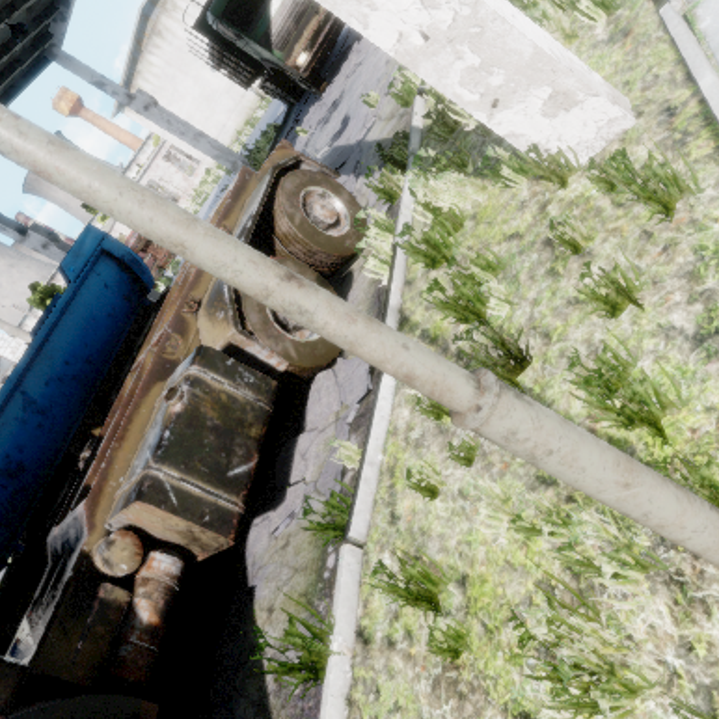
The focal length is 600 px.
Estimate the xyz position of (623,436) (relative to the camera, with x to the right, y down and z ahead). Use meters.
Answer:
(1.20, 0.33, 2.97)

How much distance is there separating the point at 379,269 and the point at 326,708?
3.74 metres

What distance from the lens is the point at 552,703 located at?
2.49 m

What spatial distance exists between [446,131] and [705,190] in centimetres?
368

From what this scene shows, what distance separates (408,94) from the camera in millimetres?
8123

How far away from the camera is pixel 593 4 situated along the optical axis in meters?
4.68

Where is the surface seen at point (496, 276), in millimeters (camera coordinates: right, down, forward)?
(986, -635, 4442)

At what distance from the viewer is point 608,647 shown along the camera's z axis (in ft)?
8.37

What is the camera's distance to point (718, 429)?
261 centimetres

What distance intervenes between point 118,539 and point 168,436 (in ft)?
2.78

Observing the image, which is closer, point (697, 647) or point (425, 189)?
point (697, 647)

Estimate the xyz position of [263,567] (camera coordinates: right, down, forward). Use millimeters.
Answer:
(-878, 1791, 5517)

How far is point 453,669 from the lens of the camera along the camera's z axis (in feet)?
10.6

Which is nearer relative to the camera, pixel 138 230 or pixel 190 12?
pixel 138 230

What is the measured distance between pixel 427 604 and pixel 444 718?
1.58 feet

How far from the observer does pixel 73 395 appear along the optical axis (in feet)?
31.3

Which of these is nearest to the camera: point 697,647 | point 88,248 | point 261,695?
point 697,647

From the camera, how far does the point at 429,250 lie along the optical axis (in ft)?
16.8

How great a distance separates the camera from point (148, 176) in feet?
163

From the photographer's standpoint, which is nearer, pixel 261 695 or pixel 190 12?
pixel 261 695

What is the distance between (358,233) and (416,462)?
143 inches

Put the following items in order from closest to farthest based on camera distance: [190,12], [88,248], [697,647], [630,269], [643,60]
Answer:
[697,647]
[630,269]
[643,60]
[88,248]
[190,12]

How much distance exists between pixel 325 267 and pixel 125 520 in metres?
3.53
